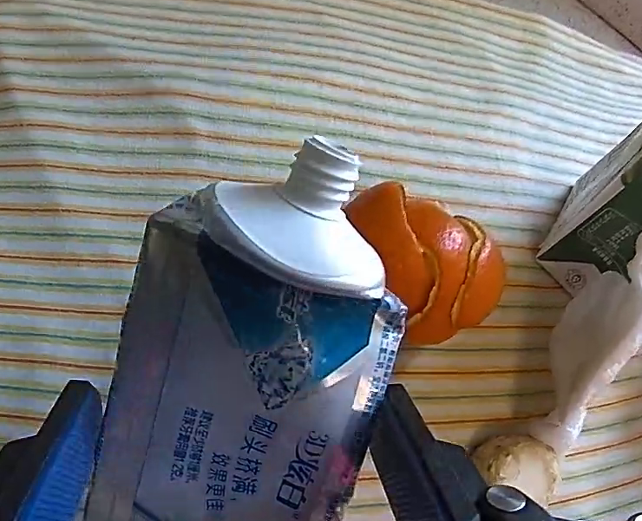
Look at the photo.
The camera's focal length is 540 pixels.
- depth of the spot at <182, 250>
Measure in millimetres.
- around 104mm
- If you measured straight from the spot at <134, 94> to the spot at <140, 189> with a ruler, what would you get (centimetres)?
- around 4.4cm
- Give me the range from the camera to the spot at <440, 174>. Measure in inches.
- around 9.0in
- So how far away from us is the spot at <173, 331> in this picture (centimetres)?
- around 10.6cm
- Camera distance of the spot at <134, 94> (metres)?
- around 0.197m
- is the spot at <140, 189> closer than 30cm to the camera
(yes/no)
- yes
